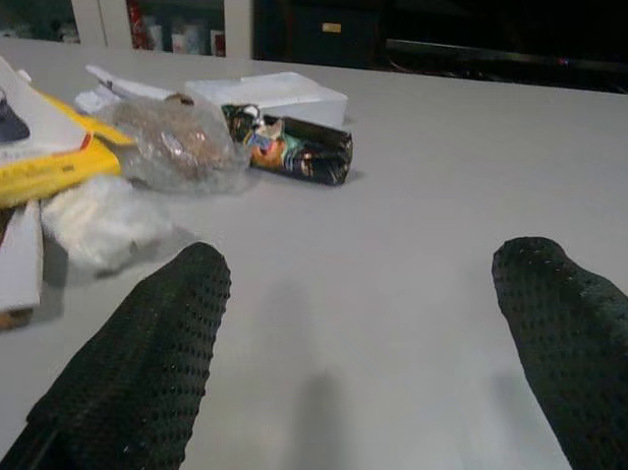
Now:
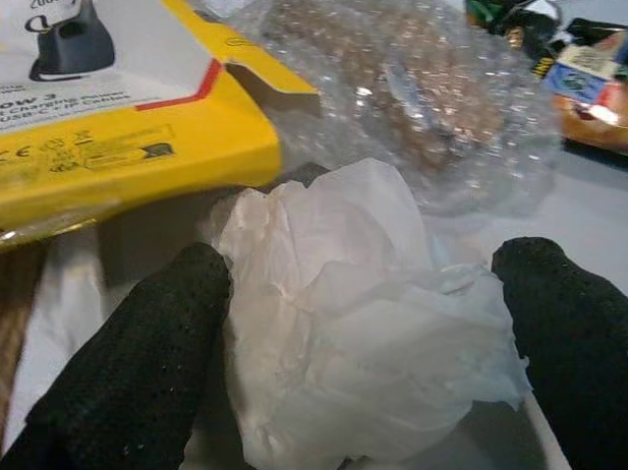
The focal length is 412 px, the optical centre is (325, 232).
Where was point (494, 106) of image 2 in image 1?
[211, 149]
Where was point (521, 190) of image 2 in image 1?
[232, 184]
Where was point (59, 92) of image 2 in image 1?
[6, 150]
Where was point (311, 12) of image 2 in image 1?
[132, 112]
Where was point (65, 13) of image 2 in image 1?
out of view
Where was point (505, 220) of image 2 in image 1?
[222, 195]
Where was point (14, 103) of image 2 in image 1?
out of view
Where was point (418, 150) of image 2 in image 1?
[178, 167]
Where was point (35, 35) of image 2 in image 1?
out of view
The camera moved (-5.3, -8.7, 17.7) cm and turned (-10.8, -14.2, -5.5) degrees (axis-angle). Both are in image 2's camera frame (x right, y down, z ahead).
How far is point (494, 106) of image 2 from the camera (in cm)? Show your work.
Match in image 1: (211, 149)
Lens distortion: small
Without the rotation = (211, 149) rotated by (10.8, 14.2, 5.5) degrees = (325, 62)
Disparity in x = 325 - 494 = -169 px
Pixels from centre = 325 - 325 = 0 px
Depth = (focal length × move right - pixels from centre × move ahead) / disparity = (412 × (-5.3) - 0 × 17.7) / (-169) = (-2183.6 - 0) / (-169) = -2183.6 / (-169) = 12.9 cm
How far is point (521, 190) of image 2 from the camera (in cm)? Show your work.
Match in image 1: (232, 184)
Lens distortion: small
Without the rotation = (232, 184) rotated by (10.8, 14.2, 5.5) degrees = (343, 100)
Disparity in x = 343 - 521 = -178 px
Pixels from centre = 343 - 325 = 18 px
Depth = (focal length × move right - pixels from centre × move ahead) / disparity = (412 × (-5.3) - 18 × 17.7) / (-178) = (-2183.6 - 318.6) / (-178) = -2502.2 / (-178) = 14.1 cm
